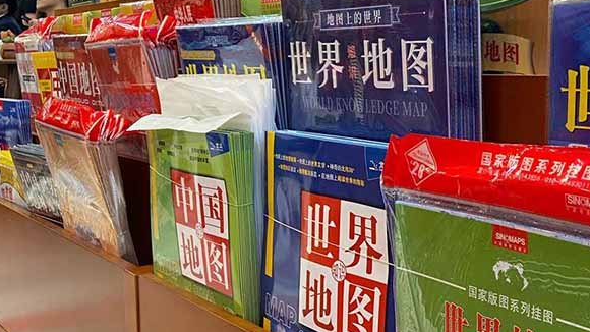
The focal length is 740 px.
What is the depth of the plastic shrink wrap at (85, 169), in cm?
138.4
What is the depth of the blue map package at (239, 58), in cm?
113.3
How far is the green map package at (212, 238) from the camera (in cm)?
108.3
